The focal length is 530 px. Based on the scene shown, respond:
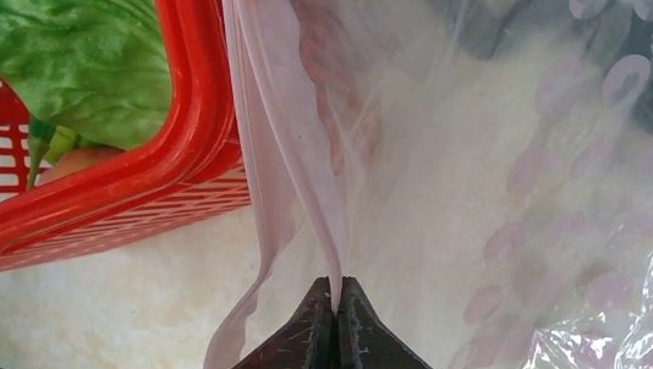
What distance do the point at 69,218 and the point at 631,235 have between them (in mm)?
293

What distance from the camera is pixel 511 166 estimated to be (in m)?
0.331

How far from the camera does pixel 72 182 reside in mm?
146

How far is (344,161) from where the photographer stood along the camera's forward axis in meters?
0.374

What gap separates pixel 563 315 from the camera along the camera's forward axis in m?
0.311

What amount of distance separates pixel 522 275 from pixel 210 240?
234mm

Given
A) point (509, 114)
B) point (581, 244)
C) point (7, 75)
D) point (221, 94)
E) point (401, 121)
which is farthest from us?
point (401, 121)

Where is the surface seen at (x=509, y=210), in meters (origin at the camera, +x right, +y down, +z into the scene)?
(0.116, 0.017, 0.330)

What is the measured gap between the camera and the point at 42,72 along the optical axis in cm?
21.7

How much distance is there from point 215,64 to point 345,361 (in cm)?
8.3

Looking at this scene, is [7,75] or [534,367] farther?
[534,367]

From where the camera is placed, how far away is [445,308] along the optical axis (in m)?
0.341

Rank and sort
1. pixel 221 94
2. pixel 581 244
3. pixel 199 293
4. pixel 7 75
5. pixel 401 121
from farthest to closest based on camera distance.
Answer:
pixel 199 293, pixel 401 121, pixel 581 244, pixel 7 75, pixel 221 94

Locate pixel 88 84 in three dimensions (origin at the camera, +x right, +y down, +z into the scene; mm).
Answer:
(-97, -41, 224)

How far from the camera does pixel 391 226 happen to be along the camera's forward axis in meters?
0.360

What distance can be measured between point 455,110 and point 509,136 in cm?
3.9

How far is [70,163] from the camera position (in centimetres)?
31.2

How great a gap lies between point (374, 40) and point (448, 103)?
0.213 ft

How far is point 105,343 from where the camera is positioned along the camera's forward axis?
45.5cm

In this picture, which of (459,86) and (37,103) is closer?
(37,103)

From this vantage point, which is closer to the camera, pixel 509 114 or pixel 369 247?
pixel 509 114

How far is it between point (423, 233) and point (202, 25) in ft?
0.809

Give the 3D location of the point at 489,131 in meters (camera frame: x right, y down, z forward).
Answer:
(0.106, -0.034, 0.339)
